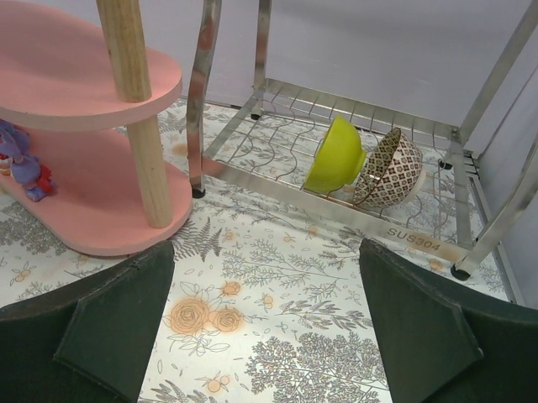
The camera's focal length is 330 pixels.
After spinning the image half a turn, is the wooden post at (120, 17) on the left-hand side?
A. no B. yes
A.
If x were measured rightward from the left edge, which of the top tier at (56, 77) and the image centre would have the higher x, the centre or the object?
A. the centre B. the object
A.
